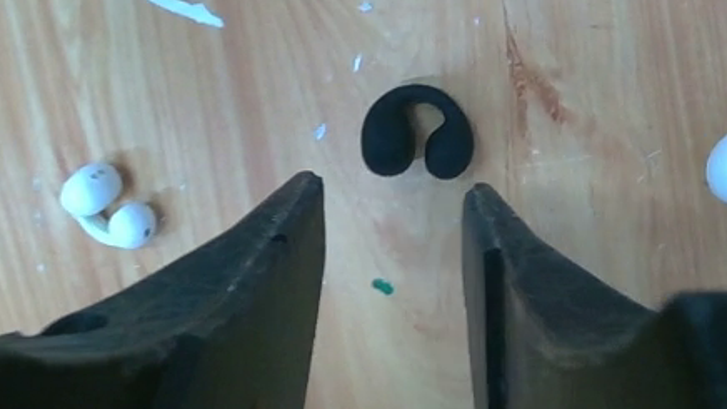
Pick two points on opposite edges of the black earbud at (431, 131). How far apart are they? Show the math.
True span ≈ 2.6 cm
Endpoints: (363, 128), (473, 134)
Span in pixels = sqrt((473 - 363)^2 + (134 - 128)^2) = 110 px
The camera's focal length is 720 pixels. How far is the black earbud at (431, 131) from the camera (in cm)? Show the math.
Distance = focal length * true span / span in pixels = 720 * 2.6 / 110 = 17.0 cm
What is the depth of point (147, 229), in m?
0.202
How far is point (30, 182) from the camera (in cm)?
21.9
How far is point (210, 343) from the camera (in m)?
0.075
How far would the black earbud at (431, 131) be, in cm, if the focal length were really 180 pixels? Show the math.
Distance = focal length * true span / span in pixels = 180 * 2.6 / 110 = 4.3 cm
